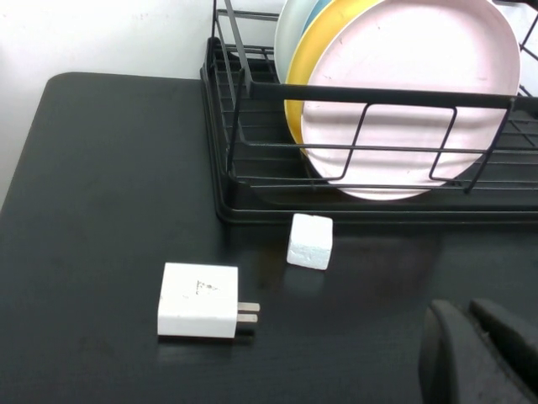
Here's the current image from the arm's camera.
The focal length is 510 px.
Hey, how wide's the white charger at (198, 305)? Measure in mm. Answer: The width across the white charger at (198, 305) works out to 70 millimeters.
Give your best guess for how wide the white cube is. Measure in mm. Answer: The white cube is roughly 35 millimeters across.
